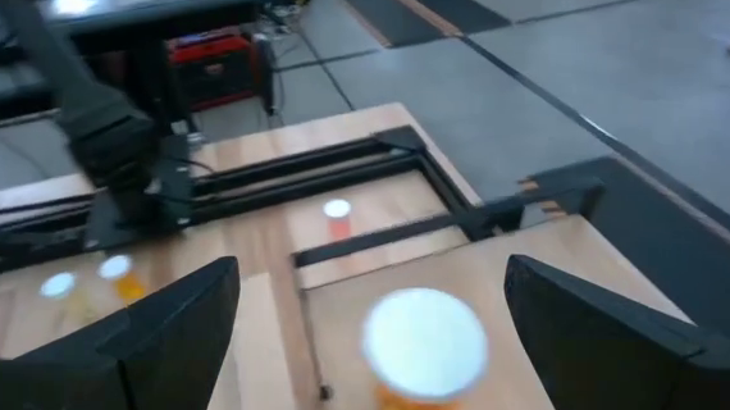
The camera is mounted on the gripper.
Any idea how wide the white cap at column 425, row 340 is? In metres, please. Leave out the unit.
=> 0.047
